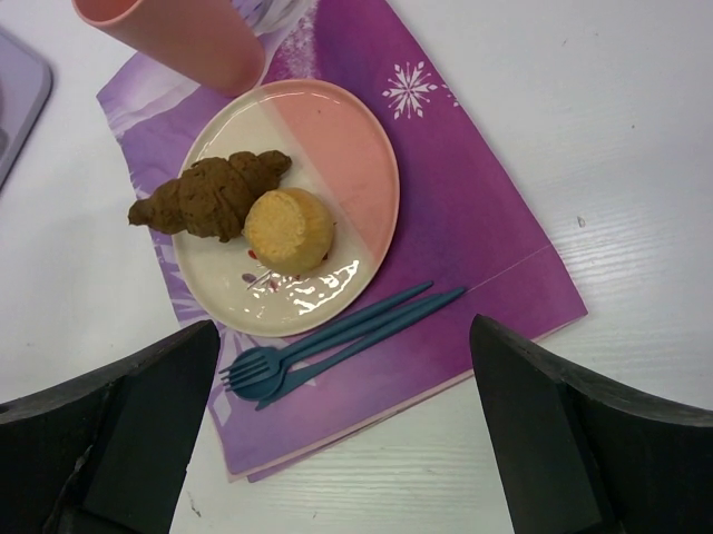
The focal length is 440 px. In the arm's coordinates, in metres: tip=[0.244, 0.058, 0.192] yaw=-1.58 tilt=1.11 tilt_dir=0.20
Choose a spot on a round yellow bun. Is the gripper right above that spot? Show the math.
Round yellow bun: pixel (287, 233)
Spot straight below the gripper: (445, 340)
Gap right in the picture ≈ -0.096 m
Gap up in the picture ≈ 0.075 m
Picture right, in the arm's axes = (cos(yaw), sin(yaw)) = (cos(-1.58), sin(-1.58)) = (-0.009, -1.000)
Picture up, in the arm's axes = (-sin(yaw), cos(yaw)) = (1.000, -0.009)
Move = gap right · picture right + gap up · picture up = -0.096 · (-0.009, -1.000) + 0.075 · (1.000, -0.009) = (0.076, 0.095) m
Goal = tip + move = (0.244, 0.058) + (0.076, 0.095) = (0.320, 0.153) m
Distance to move = √(0.076² + 0.095²) = 0.122 m
Lined up (within 0.02 m)? 0.122 ≥ 0.02, so no
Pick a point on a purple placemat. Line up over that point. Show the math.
Purple placemat: pixel (469, 233)
Spot straight below the gripper: (445, 340)
Gap right in the picture ≈ 0.020 m
Gap up in the picture ≈ 0.071 m
Picture right, in the arm's axes = (cos(yaw), sin(yaw)) = (cos(-1.58), sin(-1.58)) = (-0.009, -1.000)
Picture up, in the arm's axes = (-sin(yaw), cos(yaw)) = (1.000, -0.009)
Move = gap right · picture right + gap up · picture up = 0.020 · (-0.009, -1.000) + 0.071 · (1.000, -0.009) = (0.071, -0.021) m
Goal = tip + move = (0.244, 0.058) + (0.071, -0.021) = (0.315, 0.037) m
Distance to move = √(0.071² + (-0.021)²) = 0.074 m
Lined up before the move (within 0.02 m)? 0.074 ≥ 0.02, so no
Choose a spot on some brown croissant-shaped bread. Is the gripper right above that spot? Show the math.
Brown croissant-shaped bread: pixel (206, 203)
Spot straight below the gripper: (445, 340)
Gap right in the picture ≈ -0.154 m
Gap up in the picture ≈ 0.101 m
Picture right, in the arm's axes = (cos(yaw), sin(yaw)) = (cos(-1.58), sin(-1.58)) = (-0.009, -1.000)
Picture up, in the arm's axes = (-sin(yaw), cos(yaw)) = (1.000, -0.009)
Move = gap right · picture right + gap up · picture up = -0.154 · (-0.009, -1.000) + 0.101 · (1.000, -0.009) = (0.102, 0.153) m
Goal = tip + move = (0.244, 0.058) + (0.102, 0.153) = (0.346, 0.211) m
Distance to move = √(0.102² + 0.153²) = 0.184 m
Lined up (within 0.02 m)? 0.184 ≥ 0.02, so no
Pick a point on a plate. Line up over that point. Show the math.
Plate: pixel (338, 145)
Spot straight below the gripper: (445, 340)
Gap right in the picture ≈ -0.073 m
Gap up in the picture ≈ 0.151 m
Picture right, in the arm's axes = (cos(yaw), sin(yaw)) = (cos(-1.58), sin(-1.58)) = (-0.009, -1.000)
Picture up, in the arm's axes = (-sin(yaw), cos(yaw)) = (1.000, -0.009)
Move = gap right · picture right + gap up · picture up = -0.073 · (-0.009, -1.000) + 0.151 · (1.000, -0.009) = (0.152, 0.072) m
Goal = tip + move = (0.244, 0.058) + (0.152, 0.072) = (0.396, 0.130) m
Distance to move = √(0.152² + 0.072²) = 0.168 m
Lined up before the move (within 0.02 m)? 0.168 ≥ 0.02, so no
